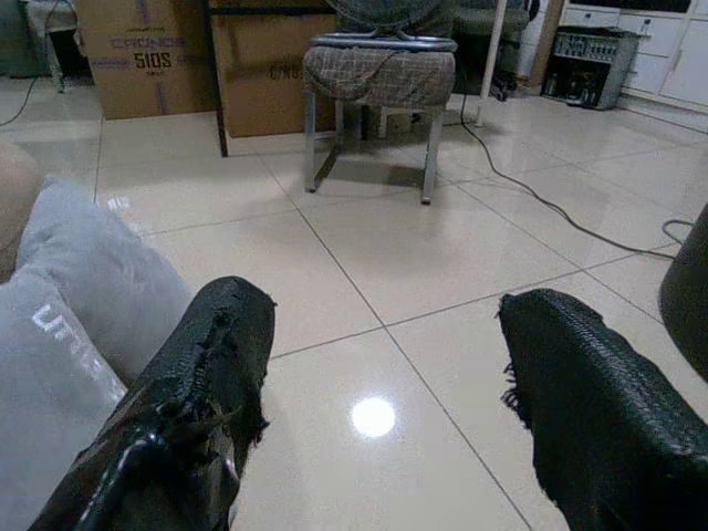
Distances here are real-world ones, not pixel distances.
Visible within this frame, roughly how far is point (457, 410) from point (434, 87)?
80.8 cm

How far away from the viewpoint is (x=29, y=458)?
13.38 inches

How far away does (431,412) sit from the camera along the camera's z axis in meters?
0.746

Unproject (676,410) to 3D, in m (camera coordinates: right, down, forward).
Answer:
(0.042, 0.020, 0.059)

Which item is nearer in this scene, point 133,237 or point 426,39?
point 133,237

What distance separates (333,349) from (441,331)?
22.0 cm

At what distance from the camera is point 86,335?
0.447 m

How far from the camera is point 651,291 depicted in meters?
1.031

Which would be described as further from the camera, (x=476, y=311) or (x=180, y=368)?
(x=476, y=311)

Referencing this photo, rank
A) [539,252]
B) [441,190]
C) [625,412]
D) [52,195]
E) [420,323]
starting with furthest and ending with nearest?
1. [441,190]
2. [539,252]
3. [420,323]
4. [52,195]
5. [625,412]

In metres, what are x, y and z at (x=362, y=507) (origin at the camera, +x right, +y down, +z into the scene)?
(0.011, 0.333, 0.609)

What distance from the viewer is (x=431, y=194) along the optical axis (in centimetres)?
134.7

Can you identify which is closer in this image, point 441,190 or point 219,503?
point 219,503

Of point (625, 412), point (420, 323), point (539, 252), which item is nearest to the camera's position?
point (625, 412)

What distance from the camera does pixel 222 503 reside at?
69 mm

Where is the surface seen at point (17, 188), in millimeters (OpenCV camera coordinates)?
(-407, -87, 545)

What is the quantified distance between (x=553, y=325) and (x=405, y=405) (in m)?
0.715

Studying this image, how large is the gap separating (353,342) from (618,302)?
602mm

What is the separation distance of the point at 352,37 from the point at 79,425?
4.019 ft

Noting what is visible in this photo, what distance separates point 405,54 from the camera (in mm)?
1166

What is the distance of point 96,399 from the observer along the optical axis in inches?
16.60

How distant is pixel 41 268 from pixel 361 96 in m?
0.944

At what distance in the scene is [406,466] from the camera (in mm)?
665
